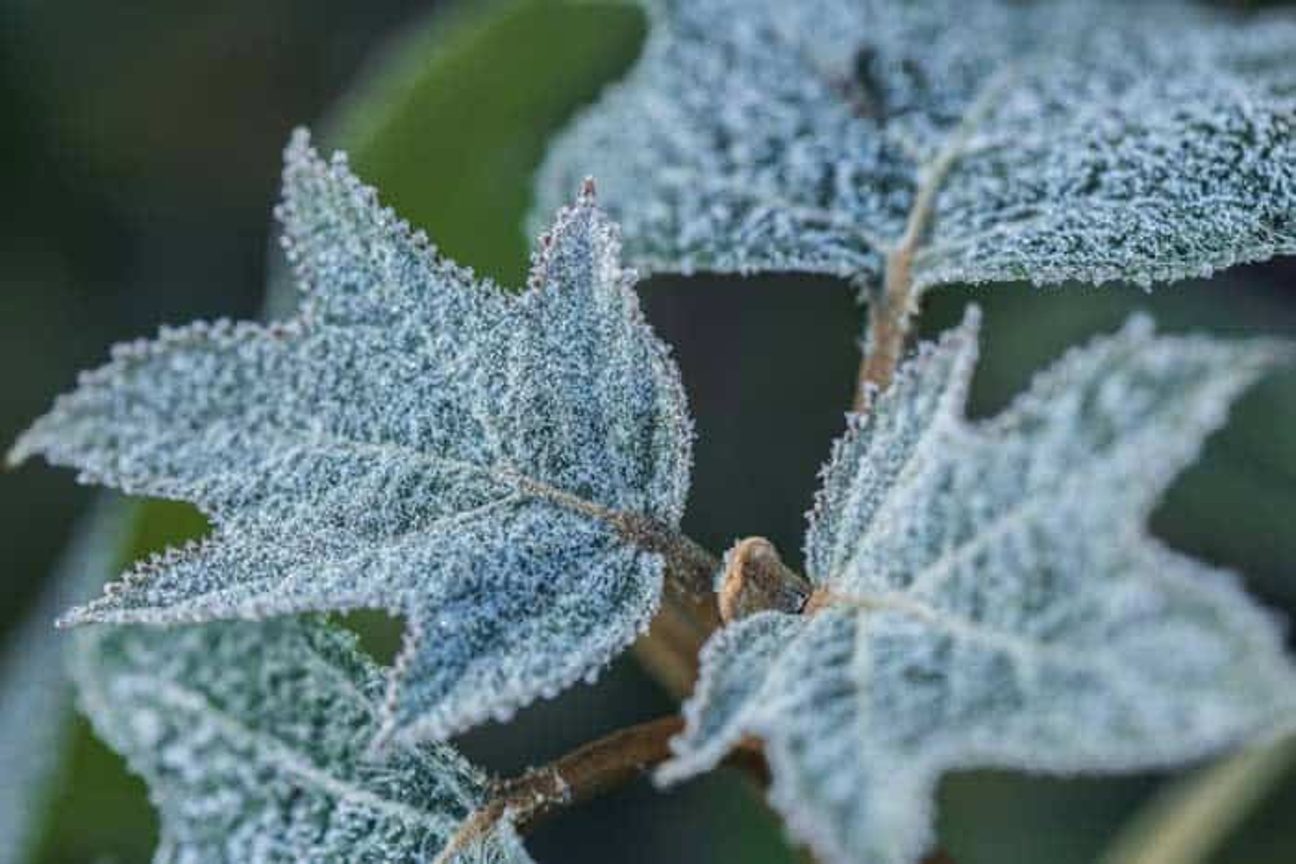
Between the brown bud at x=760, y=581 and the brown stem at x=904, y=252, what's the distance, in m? Best guess: 0.038 m.
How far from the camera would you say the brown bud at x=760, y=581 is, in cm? Looks like 14.7 cm.
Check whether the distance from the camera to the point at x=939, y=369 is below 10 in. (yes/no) Yes
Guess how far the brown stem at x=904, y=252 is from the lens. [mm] The camera is 177 mm from the brown stem at x=904, y=252.
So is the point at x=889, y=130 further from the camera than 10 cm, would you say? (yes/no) Yes
